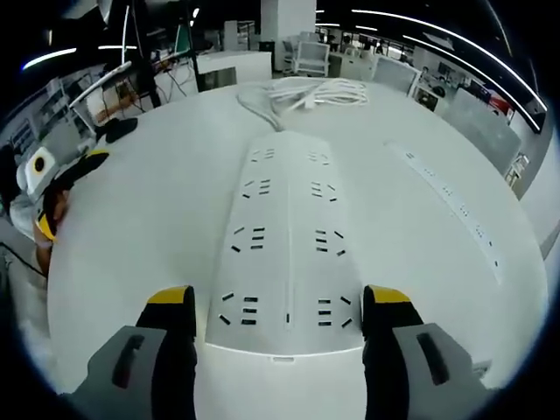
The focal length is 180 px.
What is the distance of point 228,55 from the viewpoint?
4.519 ft

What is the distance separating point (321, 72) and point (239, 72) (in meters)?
1.418

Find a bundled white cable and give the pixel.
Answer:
(306, 90)

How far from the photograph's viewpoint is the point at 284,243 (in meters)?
0.118

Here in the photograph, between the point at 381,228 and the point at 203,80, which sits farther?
the point at 203,80

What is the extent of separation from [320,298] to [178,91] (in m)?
1.951

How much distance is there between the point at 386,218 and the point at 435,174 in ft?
0.556

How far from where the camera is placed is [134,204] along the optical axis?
0.570 feet

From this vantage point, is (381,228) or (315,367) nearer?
(315,367)

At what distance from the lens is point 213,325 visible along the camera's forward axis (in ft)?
0.277

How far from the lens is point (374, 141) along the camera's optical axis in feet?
0.845

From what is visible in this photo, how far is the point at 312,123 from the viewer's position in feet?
0.921

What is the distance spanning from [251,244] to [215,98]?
1.371 ft

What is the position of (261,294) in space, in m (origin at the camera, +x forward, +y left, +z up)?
(0.096, 0.010, -0.047)

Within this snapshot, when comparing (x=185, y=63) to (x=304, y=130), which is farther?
(x=185, y=63)

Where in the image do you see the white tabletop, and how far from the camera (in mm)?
(157,201), 176 mm

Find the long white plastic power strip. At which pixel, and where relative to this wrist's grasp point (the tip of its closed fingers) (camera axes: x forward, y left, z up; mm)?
(286, 241), offset (-9, 6, 35)

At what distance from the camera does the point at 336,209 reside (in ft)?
0.454

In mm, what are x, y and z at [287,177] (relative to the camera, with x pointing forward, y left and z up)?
(154, -7, 27)

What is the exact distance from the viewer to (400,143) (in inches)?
10.34
